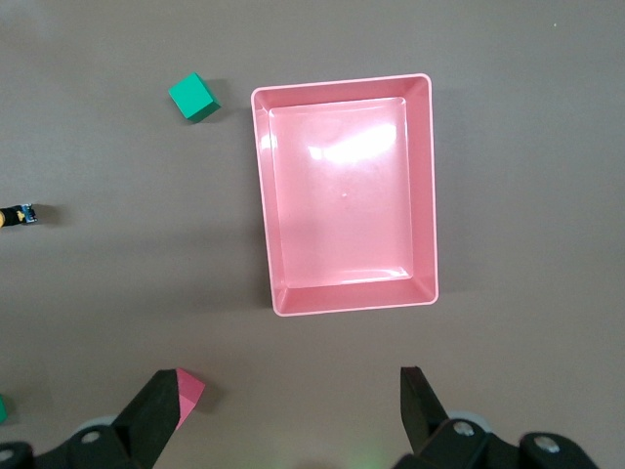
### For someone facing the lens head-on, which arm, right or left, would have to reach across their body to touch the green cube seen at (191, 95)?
left

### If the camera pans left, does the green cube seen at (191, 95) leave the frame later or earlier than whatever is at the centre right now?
later

